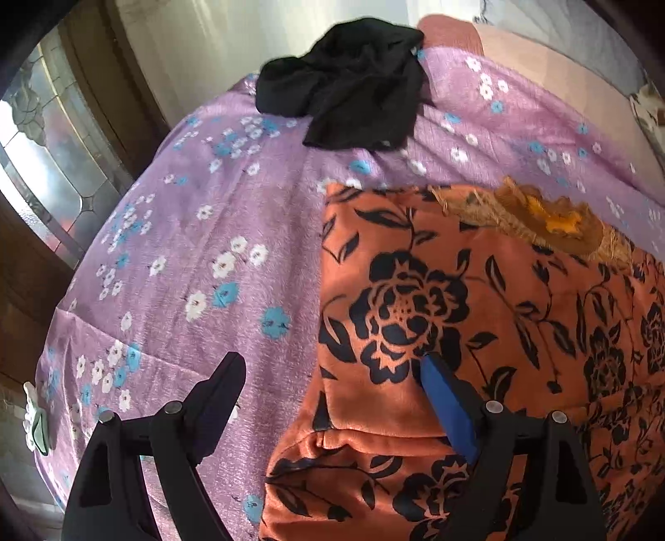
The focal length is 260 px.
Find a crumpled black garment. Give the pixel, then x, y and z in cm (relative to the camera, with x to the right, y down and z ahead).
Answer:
[353,92], at (3.1, -27.7, 28.9)

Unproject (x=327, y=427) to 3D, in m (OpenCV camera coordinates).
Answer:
(-0.002, 0.073, 0.117)

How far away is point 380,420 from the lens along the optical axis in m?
0.115

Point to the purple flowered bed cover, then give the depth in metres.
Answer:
[208,233], 0.252 metres

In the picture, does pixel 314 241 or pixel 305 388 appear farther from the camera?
pixel 314 241

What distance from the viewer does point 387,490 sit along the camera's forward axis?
0.352ft

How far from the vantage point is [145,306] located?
0.212m

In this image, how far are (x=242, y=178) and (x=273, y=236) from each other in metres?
0.126

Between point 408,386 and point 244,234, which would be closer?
point 408,386

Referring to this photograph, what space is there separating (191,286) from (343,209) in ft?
0.515

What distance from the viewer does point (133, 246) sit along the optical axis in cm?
26.7

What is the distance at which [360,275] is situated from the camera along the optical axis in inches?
6.32

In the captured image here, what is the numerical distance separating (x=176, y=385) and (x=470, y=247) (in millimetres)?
252

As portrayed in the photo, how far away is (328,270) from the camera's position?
6.82 inches

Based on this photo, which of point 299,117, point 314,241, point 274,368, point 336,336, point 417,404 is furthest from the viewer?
point 299,117

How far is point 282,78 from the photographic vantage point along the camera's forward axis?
27.8 cm

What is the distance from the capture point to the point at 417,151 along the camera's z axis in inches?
11.20

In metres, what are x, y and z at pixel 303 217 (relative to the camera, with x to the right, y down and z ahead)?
(-0.029, -0.067, 0.246)

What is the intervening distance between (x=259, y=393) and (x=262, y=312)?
0.063 metres
